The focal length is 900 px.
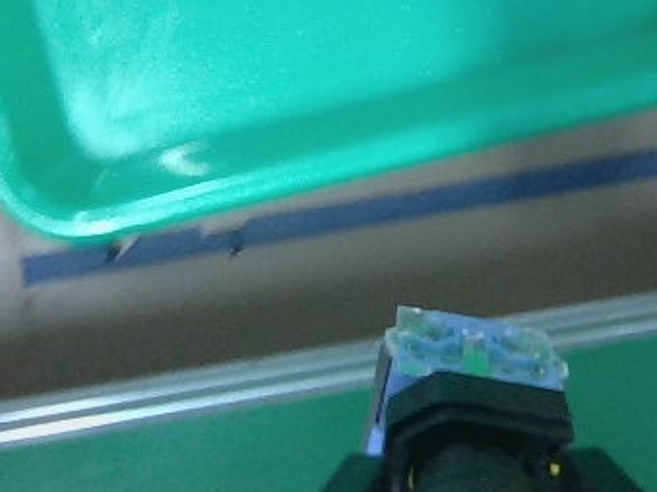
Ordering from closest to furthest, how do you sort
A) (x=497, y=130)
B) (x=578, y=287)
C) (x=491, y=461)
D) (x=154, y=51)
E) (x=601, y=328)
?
(x=491, y=461), (x=601, y=328), (x=497, y=130), (x=154, y=51), (x=578, y=287)

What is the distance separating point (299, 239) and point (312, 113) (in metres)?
0.043

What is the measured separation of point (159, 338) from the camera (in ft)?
1.019

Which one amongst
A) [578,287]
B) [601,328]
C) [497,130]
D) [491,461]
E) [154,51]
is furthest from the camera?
[578,287]

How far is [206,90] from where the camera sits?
0.288 metres

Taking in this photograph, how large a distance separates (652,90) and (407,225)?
0.299 ft

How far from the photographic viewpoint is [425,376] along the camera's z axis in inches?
6.14

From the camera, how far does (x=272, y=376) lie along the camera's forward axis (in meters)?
0.250

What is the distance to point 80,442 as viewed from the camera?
245 mm

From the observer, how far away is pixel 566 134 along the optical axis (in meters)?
0.295

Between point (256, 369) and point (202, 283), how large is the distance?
0.056 metres

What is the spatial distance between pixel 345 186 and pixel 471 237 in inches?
1.81

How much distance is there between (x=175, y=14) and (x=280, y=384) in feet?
0.396

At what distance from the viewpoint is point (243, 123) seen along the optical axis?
290 mm

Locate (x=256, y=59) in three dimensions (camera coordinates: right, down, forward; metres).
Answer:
(-0.023, -0.059, 0.285)

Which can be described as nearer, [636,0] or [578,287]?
[636,0]

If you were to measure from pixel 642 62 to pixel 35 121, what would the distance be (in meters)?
0.185

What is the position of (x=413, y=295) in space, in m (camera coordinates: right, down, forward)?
(0.029, 0.017, 0.308)

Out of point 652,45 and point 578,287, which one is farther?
point 578,287

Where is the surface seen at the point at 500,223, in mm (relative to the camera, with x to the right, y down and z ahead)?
(58, -7, 302)

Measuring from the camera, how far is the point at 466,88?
277mm

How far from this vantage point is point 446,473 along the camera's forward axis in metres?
0.141
